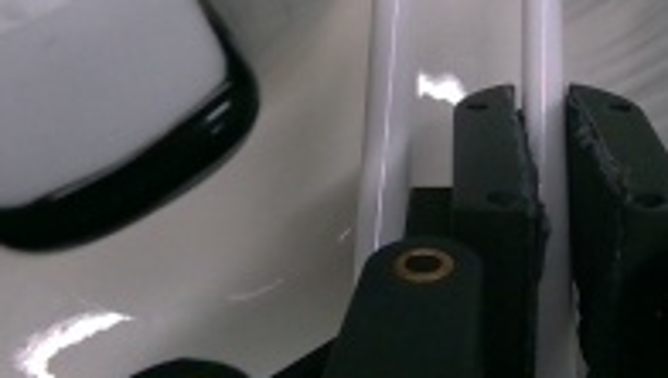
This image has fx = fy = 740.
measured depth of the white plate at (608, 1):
119 millimeters
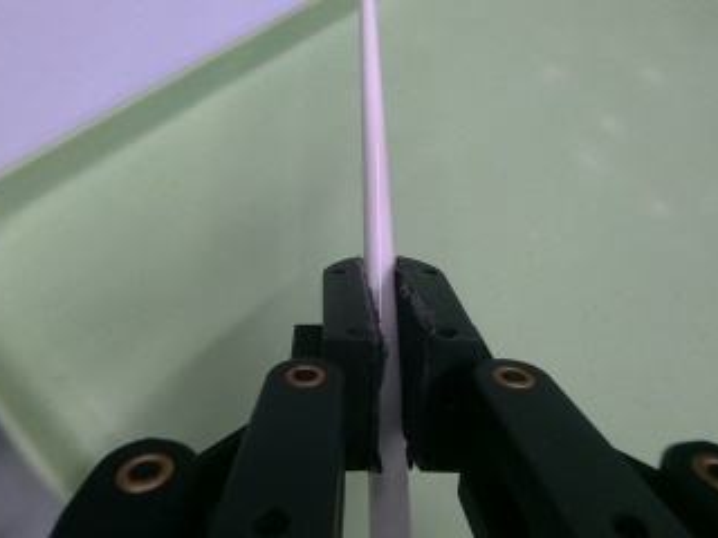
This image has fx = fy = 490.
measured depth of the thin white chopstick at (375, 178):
119 millimeters
